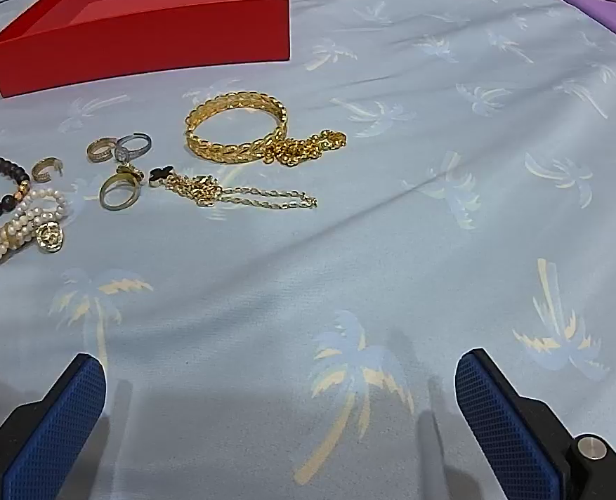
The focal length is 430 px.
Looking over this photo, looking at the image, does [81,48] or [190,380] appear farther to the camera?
[81,48]

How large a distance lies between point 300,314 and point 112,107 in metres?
0.195

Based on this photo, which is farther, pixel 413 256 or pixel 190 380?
pixel 413 256

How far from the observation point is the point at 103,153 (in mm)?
213

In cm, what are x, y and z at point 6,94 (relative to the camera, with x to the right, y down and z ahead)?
(-24.2, -12.5, 27.3)

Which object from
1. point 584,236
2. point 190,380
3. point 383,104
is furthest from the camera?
point 383,104

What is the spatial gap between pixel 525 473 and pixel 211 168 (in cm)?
18.5

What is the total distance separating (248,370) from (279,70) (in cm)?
21.7

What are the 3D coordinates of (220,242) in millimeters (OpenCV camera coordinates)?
(-35, -3, 174)

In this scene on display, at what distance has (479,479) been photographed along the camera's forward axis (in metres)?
0.112

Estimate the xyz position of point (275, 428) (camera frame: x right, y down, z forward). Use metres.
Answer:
(-0.009, 0.054, 0.125)

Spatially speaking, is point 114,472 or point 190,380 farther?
point 190,380

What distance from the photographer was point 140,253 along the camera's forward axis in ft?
0.556

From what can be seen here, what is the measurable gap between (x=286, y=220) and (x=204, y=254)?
3.7 centimetres

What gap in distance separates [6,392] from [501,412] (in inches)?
6.19

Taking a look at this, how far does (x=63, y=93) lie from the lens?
0.270 metres

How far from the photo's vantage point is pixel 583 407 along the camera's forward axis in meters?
0.124

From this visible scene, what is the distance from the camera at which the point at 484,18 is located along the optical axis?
1.227ft

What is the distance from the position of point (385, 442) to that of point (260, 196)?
118mm

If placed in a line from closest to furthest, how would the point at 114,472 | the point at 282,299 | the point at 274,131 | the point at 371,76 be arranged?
the point at 114,472 < the point at 282,299 < the point at 274,131 < the point at 371,76

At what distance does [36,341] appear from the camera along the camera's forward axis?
0.139 metres

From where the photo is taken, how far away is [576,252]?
0.172 meters

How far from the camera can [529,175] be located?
20.5cm
